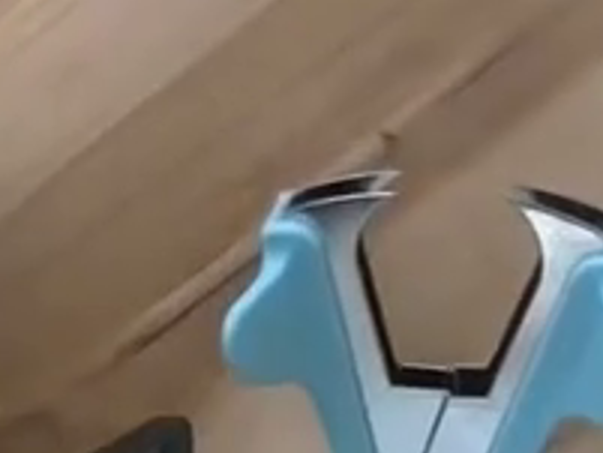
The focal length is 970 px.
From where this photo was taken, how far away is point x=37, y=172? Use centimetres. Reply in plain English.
Point x=37, y=172 appears at a camera distance of 15 centimetres.
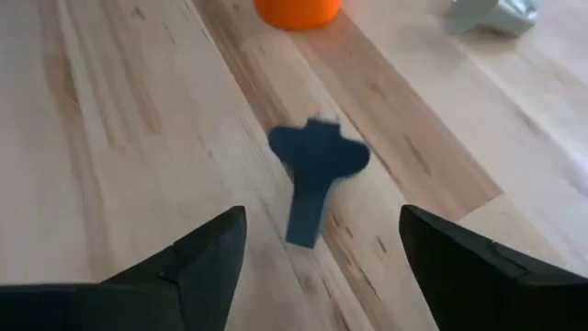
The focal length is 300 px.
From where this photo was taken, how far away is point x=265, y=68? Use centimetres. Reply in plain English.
Point x=265, y=68 appears at a camera distance of 18 centimetres.
